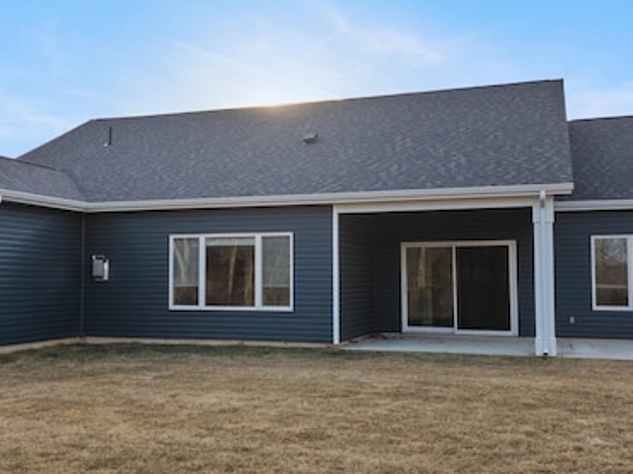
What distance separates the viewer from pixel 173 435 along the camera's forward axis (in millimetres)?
5236

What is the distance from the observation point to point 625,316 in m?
12.7

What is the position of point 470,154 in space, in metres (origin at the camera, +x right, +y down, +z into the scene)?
(2.62, -1.42, 12.23)

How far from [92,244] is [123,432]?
788 cm

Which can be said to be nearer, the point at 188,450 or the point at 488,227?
the point at 188,450

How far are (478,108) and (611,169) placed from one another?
2.72 meters

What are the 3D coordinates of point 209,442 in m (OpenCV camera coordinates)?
(-0.78, 1.49, 5.03)

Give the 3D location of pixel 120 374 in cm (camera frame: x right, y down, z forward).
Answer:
(-244, 171, 856)

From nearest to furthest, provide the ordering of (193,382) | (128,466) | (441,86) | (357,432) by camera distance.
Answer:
1. (128,466)
2. (357,432)
3. (193,382)
4. (441,86)

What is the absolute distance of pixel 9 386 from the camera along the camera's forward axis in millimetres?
7654

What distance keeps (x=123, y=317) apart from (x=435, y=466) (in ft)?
29.4

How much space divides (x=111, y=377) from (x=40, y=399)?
5.00ft

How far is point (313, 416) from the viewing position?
5979 millimetres

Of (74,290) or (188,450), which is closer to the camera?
(188,450)

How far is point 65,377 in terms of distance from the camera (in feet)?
27.2

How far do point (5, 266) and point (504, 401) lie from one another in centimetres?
772

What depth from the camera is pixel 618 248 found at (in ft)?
41.7

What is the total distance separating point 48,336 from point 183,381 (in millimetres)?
4723

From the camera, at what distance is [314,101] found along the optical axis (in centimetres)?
1555

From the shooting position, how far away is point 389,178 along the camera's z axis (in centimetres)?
1172

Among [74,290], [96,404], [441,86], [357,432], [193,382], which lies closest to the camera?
[357,432]

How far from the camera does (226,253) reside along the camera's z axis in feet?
39.4

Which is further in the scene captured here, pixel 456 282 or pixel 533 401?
pixel 456 282
